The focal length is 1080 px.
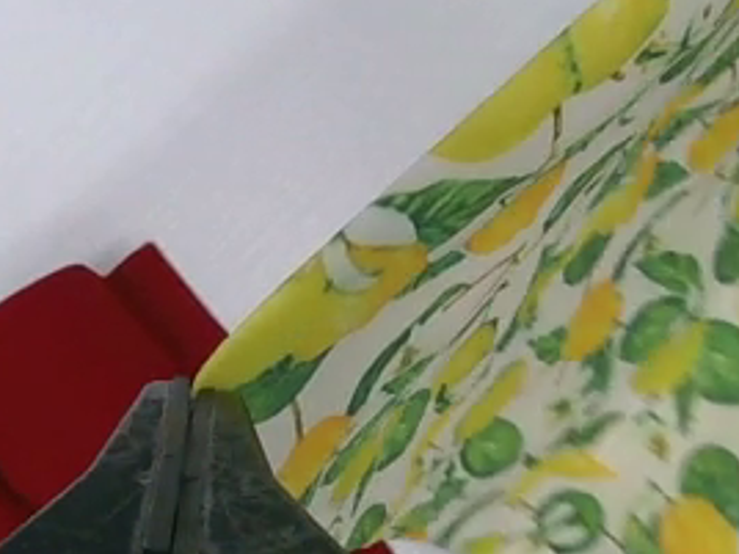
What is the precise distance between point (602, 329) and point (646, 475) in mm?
45

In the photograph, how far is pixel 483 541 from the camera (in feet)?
1.033

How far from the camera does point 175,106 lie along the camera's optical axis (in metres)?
0.347

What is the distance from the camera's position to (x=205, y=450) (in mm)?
113

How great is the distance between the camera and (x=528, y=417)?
0.970ft

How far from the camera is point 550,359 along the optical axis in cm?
28.6

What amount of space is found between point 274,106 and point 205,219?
0.138 feet

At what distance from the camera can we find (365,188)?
33.9 cm

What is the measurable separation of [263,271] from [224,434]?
0.224 meters

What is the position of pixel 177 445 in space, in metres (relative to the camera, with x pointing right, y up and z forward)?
(-0.021, -0.018, 0.116)

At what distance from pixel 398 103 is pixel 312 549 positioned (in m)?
0.262

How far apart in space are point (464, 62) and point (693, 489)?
0.140m

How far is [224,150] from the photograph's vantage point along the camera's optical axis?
1.130 feet

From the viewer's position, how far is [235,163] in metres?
0.344

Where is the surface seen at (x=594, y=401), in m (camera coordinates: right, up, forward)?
(0.061, -0.034, 0.305)

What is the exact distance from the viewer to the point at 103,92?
350 mm

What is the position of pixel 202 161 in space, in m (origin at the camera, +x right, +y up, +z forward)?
(-0.054, 0.037, 0.345)
